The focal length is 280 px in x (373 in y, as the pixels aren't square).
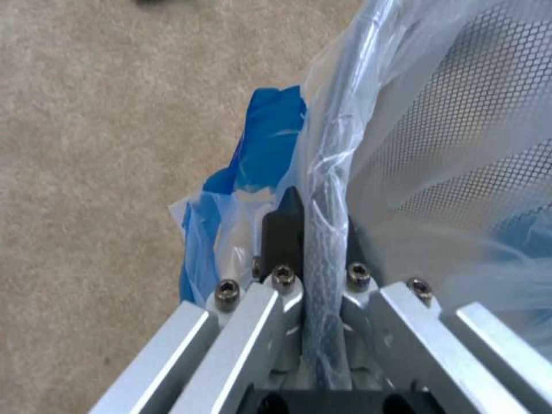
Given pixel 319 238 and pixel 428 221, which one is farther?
pixel 428 221

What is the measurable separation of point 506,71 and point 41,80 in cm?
54.5

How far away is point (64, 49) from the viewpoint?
429mm

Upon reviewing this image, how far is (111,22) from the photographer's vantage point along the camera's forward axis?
467 mm

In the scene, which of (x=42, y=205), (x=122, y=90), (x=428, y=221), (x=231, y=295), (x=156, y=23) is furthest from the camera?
(x=156, y=23)

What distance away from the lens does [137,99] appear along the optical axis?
44.5 centimetres

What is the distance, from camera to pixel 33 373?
1.030 feet

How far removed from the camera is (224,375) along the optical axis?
2.56 inches

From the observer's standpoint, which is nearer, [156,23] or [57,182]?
[57,182]

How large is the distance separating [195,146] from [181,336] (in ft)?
1.333

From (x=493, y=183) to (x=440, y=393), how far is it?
181 millimetres

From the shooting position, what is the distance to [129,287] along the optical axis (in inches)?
14.53

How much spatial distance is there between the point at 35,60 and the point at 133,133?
0.161 meters

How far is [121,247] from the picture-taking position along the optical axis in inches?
14.93

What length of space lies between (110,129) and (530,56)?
47.3cm

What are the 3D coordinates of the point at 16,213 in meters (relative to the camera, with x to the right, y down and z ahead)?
(-0.330, 0.005, 0.351)

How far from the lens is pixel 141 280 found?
37.7 cm

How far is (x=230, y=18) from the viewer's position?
0.551 metres

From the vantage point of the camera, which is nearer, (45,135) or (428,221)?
(428,221)

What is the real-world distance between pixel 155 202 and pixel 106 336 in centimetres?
14.7

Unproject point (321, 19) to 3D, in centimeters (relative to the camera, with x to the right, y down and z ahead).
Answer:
(10.2, -32.0, 63.1)

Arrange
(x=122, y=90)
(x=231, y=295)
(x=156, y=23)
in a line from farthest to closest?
(x=156, y=23) → (x=122, y=90) → (x=231, y=295)

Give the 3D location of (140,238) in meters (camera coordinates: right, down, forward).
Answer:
(-0.190, 0.032, 0.391)
